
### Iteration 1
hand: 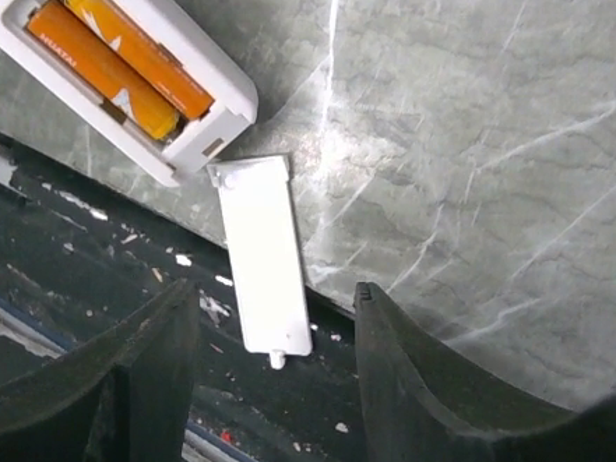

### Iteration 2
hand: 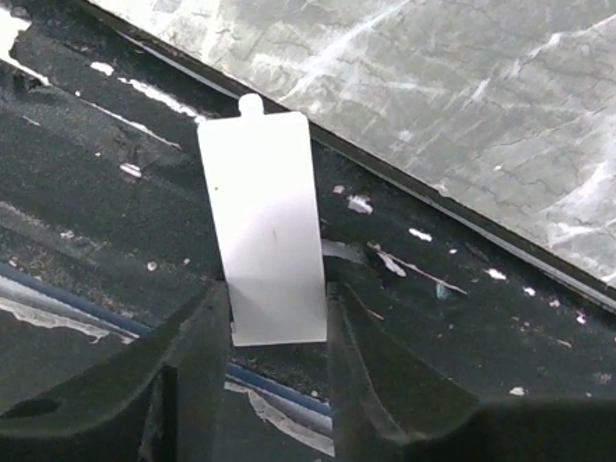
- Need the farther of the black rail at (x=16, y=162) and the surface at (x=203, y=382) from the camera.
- Of the black rail at (x=16, y=162) and the surface at (x=203, y=382), the one with the larger depth is the black rail at (x=16, y=162).
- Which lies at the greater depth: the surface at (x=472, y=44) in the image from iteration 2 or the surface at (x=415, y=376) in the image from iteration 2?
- As for the surface at (x=472, y=44) in the image from iteration 2 and the surface at (x=415, y=376) in the image from iteration 2, the farther away is the surface at (x=472, y=44) in the image from iteration 2.
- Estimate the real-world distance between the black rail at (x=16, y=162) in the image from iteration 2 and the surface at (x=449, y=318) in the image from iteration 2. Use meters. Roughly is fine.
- The surface at (x=449, y=318) in the image from iteration 2 lies at a distance from the black rail at (x=16, y=162) in the image from iteration 2 of about 0.11 m.
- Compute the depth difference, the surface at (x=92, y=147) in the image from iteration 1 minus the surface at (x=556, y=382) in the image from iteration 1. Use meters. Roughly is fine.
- Along the optical axis, the surface at (x=92, y=147) in the image from iteration 1 lies beyond the surface at (x=556, y=382) in the image from iteration 1 by 0.05 m.
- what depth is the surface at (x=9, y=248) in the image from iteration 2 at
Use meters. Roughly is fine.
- The range from the camera to the surface at (x=9, y=248) in the image from iteration 2 is 0.15 m.
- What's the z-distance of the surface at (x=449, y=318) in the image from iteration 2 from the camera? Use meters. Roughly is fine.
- The range from the camera to the surface at (x=449, y=318) in the image from iteration 2 is 0.16 m.
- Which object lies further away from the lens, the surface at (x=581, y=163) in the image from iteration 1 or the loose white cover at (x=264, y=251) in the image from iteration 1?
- Ranking the surface at (x=581, y=163) in the image from iteration 1 and the loose white cover at (x=264, y=251) in the image from iteration 1 by depth, the farther comes out as the loose white cover at (x=264, y=251) in the image from iteration 1.
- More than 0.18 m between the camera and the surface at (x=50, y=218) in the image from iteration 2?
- No.
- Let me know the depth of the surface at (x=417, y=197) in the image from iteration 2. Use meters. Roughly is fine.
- From the look of it, the surface at (x=417, y=197) in the image from iteration 2 is 0.14 m from the camera.
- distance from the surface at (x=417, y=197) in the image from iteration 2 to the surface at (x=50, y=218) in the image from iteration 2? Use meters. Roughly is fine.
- As the crow flies, the surface at (x=417, y=197) in the image from iteration 2 to the surface at (x=50, y=218) in the image from iteration 2 is 0.09 m.
